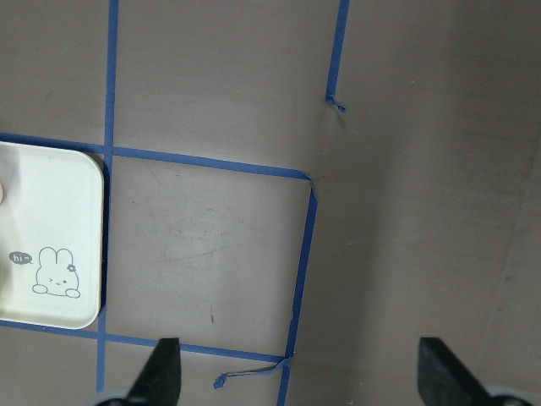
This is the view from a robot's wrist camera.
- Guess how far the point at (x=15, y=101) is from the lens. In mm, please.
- approximately 438 millimetres
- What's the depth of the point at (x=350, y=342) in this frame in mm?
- approximately 493 millimetres
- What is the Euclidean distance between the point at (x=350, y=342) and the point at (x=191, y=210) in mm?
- approximately 257 millimetres
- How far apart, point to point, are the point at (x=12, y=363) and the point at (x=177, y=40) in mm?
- approximately 464 millimetres
